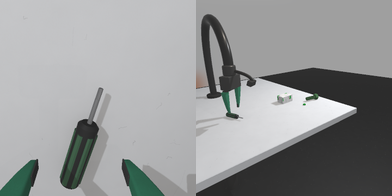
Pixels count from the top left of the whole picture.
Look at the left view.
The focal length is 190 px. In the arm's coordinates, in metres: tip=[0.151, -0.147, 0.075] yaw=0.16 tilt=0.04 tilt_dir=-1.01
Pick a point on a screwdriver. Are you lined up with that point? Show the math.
Screwdriver: at (80, 148)
Spot straight below the gripper: (79, 147)
Error right in the image: about 0.001 m
Error up in the image: about -0.001 m
Image right, in the arm's axes = (cos(yaw), sin(yaw)) = (cos(0.16), sin(0.16)) = (0.987, 0.159)
Image up, in the arm's axes = (-sin(yaw), cos(yaw)) = (-0.159, 0.987)
Move = error right * image right + error up * image up = 0.001 * (0.987, 0.159) + (-0.001) * (-0.159, 0.987) = (0.001, -0.001) m
New position = tip + move = (0.151, -0.147) + (0.001, -0.001) = (0.152, -0.148) m
Distance to move = sqrt(0.001^2 + (-0.001)^2) = 0.001 m
Lined up (within 0.02 m)? 0.001 < 0.02, so yes
